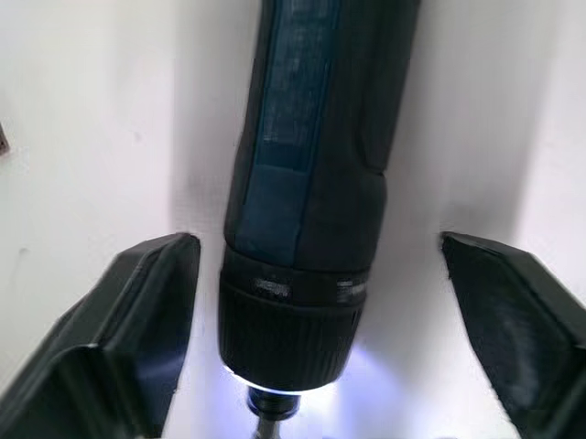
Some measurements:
<question>Is it pixel (130, 305) or pixel (358, 252) that's farther from the camera?</question>
<answer>pixel (358, 252)</answer>
<question>Tell me the distance from the viewpoint to the screwdriver near (311, 175). Use mm. Number only.</question>
<answer>78</answer>
<question>How far do you reckon pixel (219, 304) is from the screwdriver near (311, 175) in mm? Number only.</question>
<answer>43</answer>
<question>Pixel (195, 240) nearer to the lens than pixel (315, 125)?</question>
<answer>No.</answer>
